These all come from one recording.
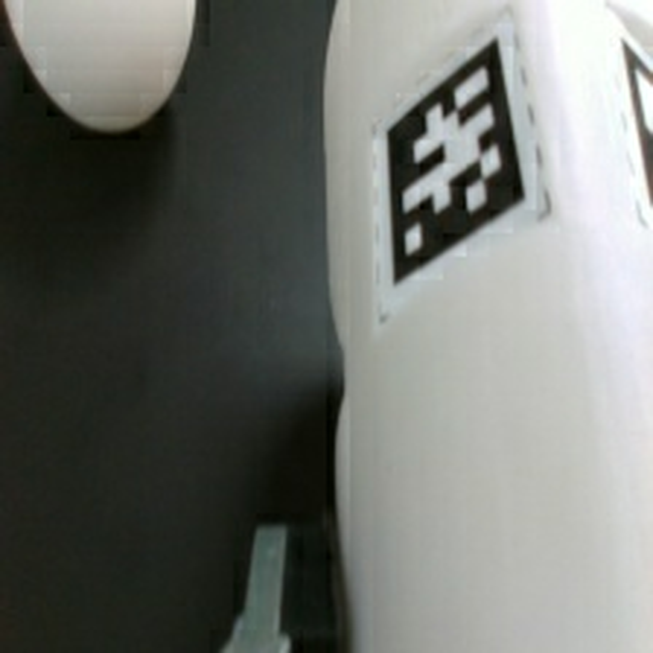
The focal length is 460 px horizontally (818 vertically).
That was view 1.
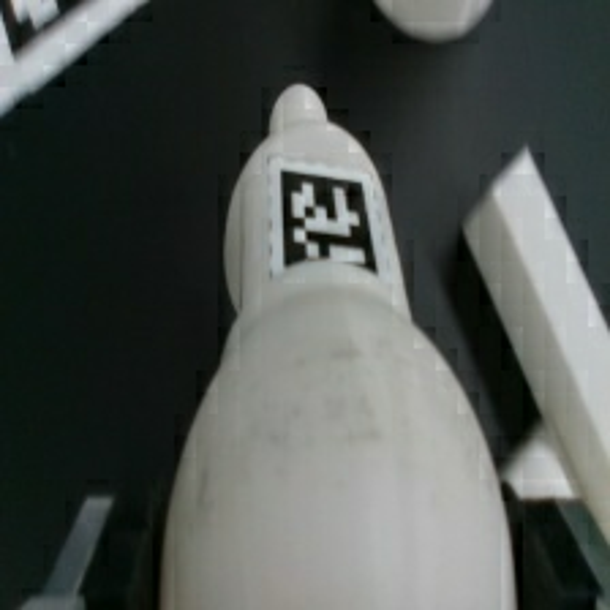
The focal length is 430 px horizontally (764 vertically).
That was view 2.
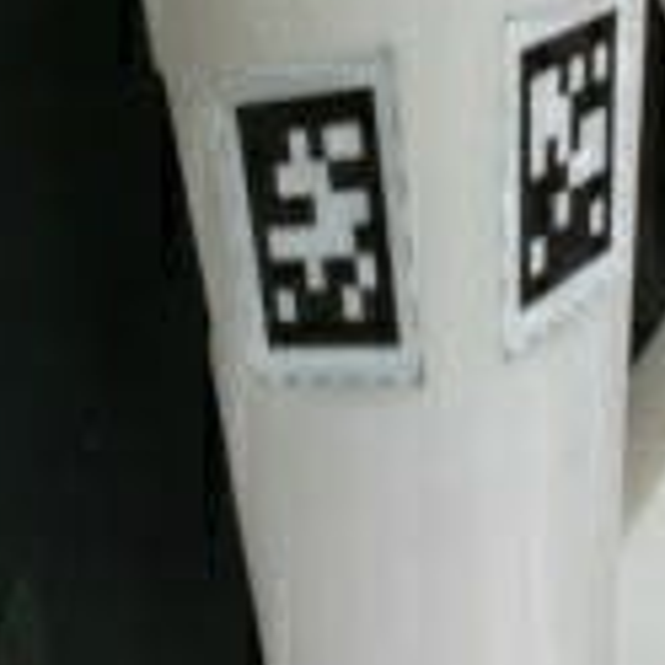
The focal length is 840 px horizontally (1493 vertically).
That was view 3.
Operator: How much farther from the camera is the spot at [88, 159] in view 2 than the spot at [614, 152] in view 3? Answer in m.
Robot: 0.088 m
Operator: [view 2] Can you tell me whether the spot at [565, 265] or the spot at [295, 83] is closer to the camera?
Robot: the spot at [565, 265]
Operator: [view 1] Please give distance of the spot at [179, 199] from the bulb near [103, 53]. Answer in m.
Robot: 0.038 m
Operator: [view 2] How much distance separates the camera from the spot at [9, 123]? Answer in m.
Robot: 0.202 m
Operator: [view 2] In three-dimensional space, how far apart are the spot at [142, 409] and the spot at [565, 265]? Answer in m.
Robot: 0.184 m
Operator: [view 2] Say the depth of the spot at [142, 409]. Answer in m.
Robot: 0.188 m
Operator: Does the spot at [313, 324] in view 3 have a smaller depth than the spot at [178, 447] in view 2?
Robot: yes
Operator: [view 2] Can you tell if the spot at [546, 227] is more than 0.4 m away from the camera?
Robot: no
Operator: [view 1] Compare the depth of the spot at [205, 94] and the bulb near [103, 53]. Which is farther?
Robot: the spot at [205, 94]
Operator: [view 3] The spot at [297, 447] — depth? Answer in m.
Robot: 0.120 m
